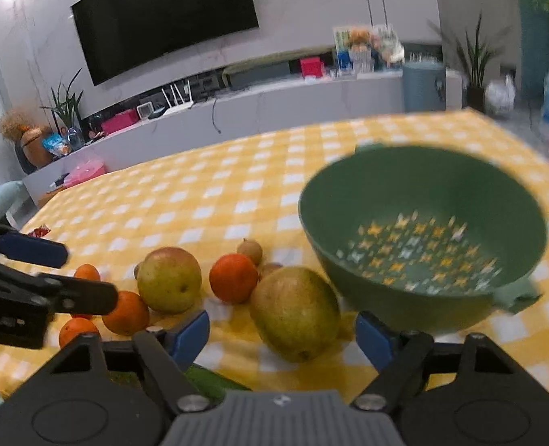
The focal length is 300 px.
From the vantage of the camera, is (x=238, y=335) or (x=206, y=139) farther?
(x=206, y=139)

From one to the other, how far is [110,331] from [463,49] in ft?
7.546

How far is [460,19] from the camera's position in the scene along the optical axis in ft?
4.592

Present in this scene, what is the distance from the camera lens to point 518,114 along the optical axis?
5.294 ft

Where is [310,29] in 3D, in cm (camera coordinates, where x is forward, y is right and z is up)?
(160.9, 21.0, 121.8)

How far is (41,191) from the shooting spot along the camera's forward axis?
2.046 metres

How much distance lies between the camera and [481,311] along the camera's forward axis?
0.139 m

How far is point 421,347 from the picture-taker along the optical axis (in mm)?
80

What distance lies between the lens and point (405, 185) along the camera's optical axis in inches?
11.35

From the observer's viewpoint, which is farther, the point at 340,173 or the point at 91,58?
the point at 91,58

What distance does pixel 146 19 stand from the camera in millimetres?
1488

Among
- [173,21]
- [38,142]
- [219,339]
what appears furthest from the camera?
[38,142]

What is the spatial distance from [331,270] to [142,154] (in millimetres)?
1984

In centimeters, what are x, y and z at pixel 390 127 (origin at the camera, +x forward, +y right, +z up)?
(54.1, 22.3, 19.0)

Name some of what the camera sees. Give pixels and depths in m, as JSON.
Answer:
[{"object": "mango", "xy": [295, 313], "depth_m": 0.178}, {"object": "colander", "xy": [421, 198], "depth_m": 0.289}]

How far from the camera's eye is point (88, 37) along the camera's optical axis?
1508 millimetres

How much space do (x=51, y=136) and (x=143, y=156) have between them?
3.101ft

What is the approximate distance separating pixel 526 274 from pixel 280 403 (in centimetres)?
15.6
